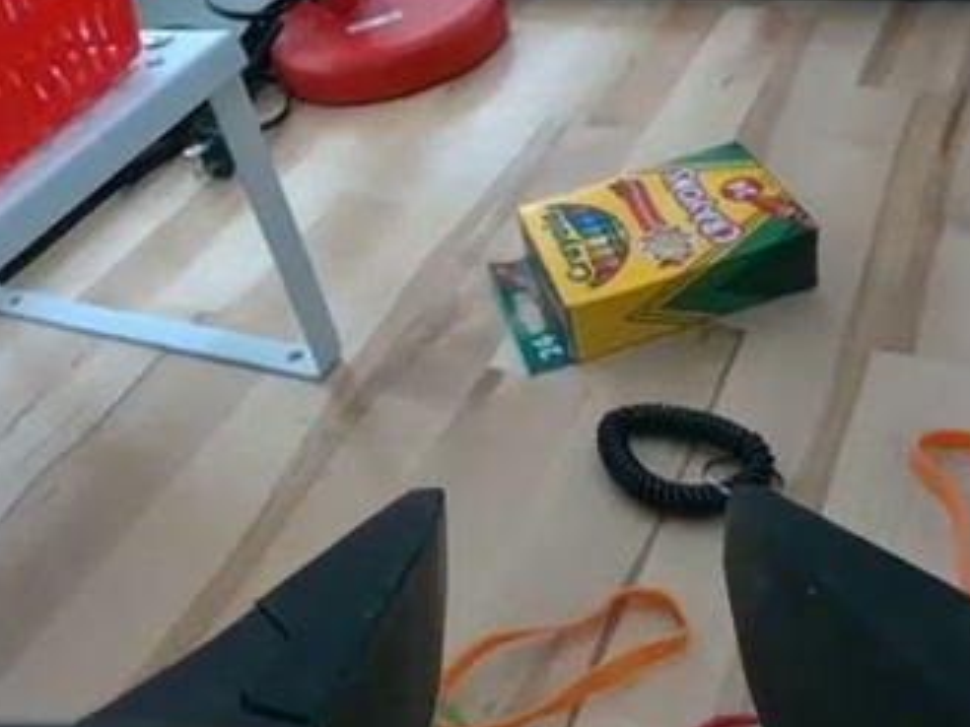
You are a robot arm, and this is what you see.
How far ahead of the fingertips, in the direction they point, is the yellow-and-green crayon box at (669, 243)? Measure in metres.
0.250 m
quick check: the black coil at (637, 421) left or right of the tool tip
right
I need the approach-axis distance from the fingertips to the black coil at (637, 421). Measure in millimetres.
198 mm
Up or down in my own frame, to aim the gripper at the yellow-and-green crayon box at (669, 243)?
down
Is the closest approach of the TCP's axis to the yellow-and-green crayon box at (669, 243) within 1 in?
nope
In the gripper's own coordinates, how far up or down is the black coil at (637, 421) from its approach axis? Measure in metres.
down 0.075 m
